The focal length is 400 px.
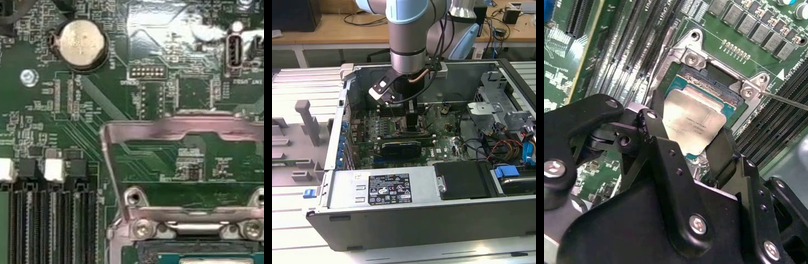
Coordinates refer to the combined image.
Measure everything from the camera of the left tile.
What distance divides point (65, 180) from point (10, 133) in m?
0.034

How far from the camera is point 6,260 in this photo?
0.588 ft

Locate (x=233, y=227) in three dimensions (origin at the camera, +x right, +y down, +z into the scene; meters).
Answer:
(0.043, 0.040, 0.163)

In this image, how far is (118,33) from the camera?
0.599 feet

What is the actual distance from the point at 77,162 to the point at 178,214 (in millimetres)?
47

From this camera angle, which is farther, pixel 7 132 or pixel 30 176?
pixel 7 132

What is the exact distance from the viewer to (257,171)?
0.553ft

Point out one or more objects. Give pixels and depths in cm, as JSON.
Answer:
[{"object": "raised load plate", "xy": [195, 199], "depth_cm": 17.1}]

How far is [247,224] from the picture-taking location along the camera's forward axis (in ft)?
0.533

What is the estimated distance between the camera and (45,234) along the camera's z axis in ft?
0.581

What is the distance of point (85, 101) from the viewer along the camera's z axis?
0.182 meters

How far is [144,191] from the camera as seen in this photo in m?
0.175

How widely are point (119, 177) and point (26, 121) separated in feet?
0.157

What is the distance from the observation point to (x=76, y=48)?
0.178 meters

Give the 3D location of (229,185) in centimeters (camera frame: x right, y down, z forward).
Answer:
(4.3, 2.3, 17.0)

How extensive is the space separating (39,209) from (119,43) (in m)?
0.080
